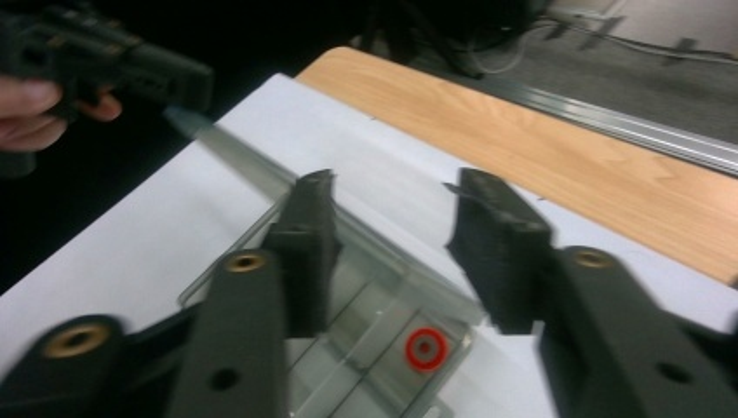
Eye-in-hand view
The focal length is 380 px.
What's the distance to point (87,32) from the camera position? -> Around 20.8 cm.
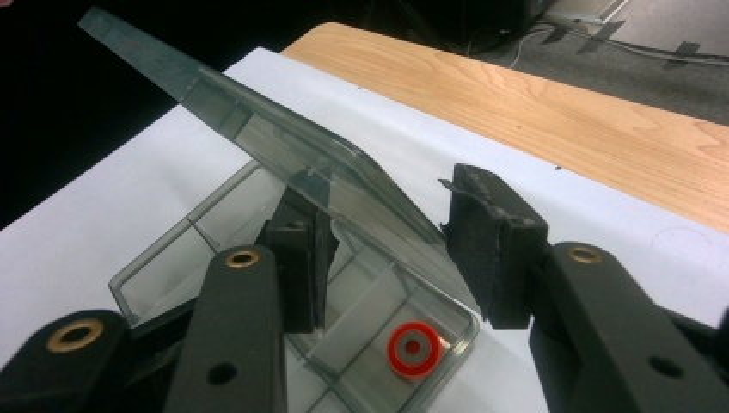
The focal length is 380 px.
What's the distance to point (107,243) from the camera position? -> Around 33.7 cm.
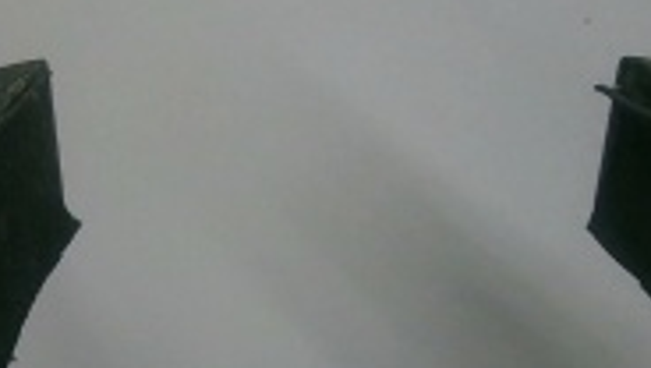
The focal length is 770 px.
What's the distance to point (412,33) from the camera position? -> Around 17.4 cm.
